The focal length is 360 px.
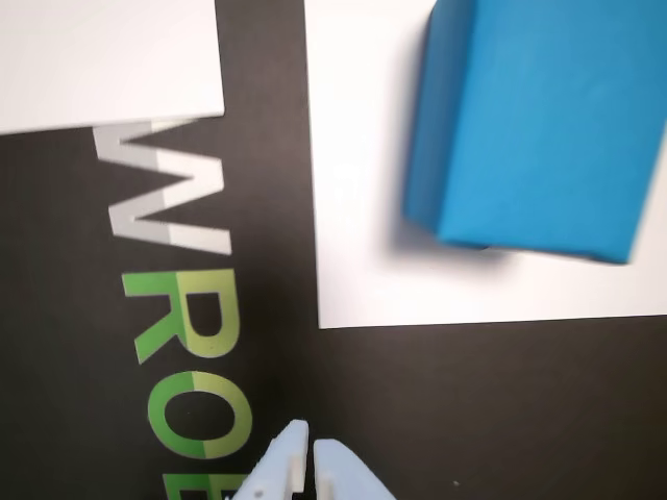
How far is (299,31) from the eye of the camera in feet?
0.341

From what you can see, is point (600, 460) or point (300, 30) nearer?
point (300, 30)

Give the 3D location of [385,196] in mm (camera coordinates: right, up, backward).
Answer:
(26, 25, -116)

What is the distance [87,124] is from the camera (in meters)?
0.116

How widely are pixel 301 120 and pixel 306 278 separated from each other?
2.02 inches

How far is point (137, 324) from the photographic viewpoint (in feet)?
0.443

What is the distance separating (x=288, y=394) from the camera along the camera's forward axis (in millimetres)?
140

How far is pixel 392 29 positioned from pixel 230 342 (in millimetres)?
113

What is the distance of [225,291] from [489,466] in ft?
0.417

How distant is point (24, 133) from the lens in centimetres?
11.8

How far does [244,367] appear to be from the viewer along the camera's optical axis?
13.8cm

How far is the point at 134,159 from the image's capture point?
11.8 centimetres

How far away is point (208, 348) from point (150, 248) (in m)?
0.042

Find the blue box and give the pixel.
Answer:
(530, 126)

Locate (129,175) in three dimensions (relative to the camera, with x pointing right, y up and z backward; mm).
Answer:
(-58, 32, -120)

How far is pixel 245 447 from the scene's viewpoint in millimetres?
149
